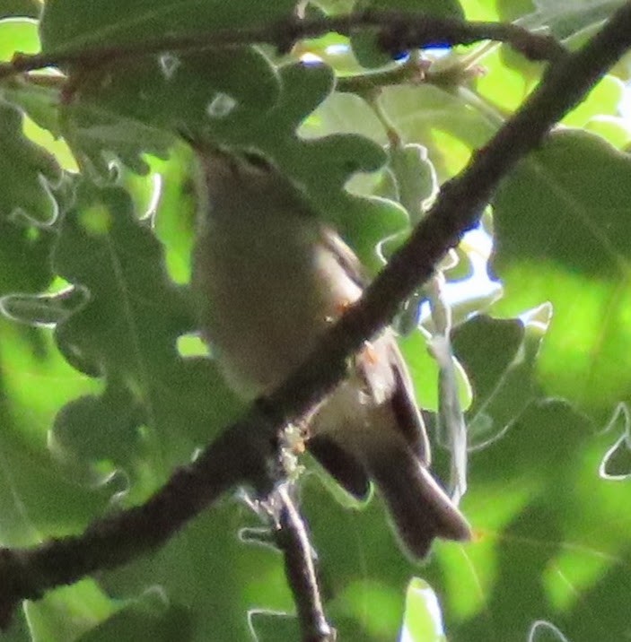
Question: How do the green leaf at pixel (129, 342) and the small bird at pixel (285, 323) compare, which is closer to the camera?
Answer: The green leaf

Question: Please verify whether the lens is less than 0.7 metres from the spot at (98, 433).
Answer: Yes

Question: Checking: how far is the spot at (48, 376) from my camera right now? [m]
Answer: 0.408 metres

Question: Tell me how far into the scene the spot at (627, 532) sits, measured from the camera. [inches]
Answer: 16.7 inches

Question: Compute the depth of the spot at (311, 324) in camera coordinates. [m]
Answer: 0.453 metres

